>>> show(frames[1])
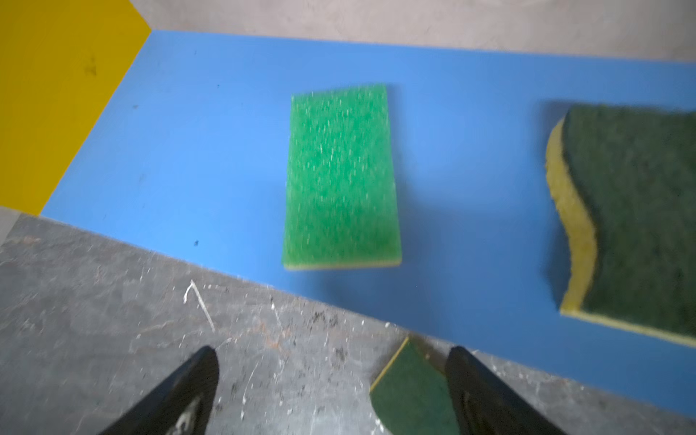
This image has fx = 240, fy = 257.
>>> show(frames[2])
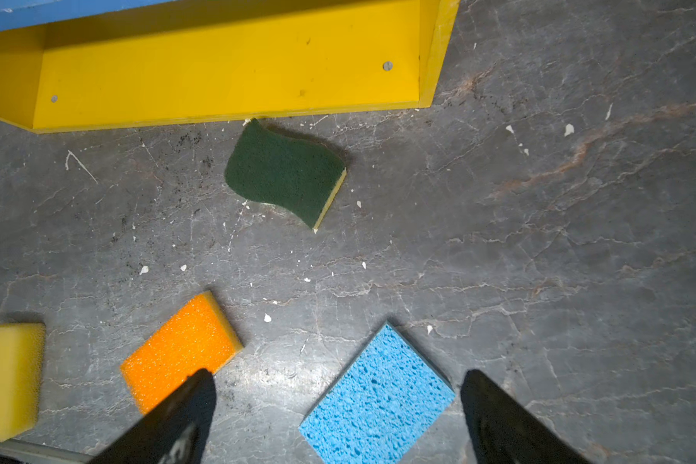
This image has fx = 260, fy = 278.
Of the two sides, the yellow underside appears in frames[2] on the left.
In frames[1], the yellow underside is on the right.
